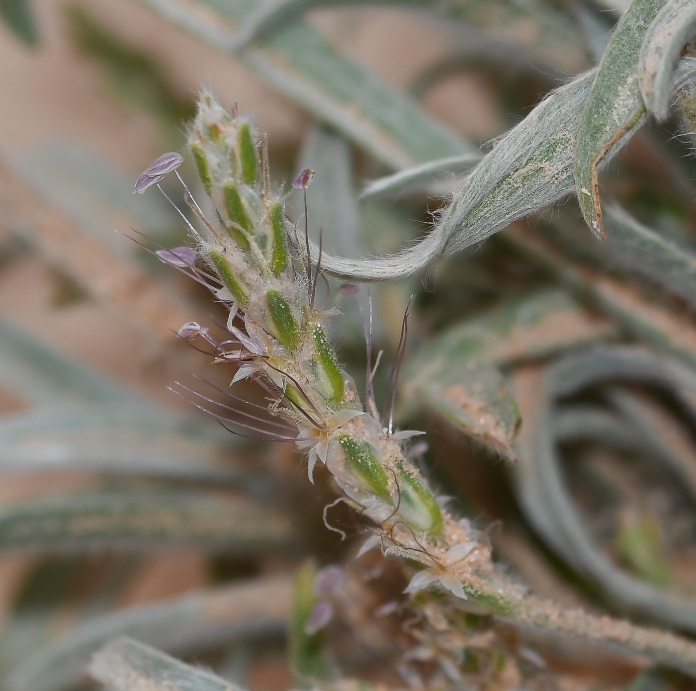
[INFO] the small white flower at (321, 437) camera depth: 5 centimeters
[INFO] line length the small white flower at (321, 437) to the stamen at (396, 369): 1 centimeter
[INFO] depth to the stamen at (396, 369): 6 centimeters
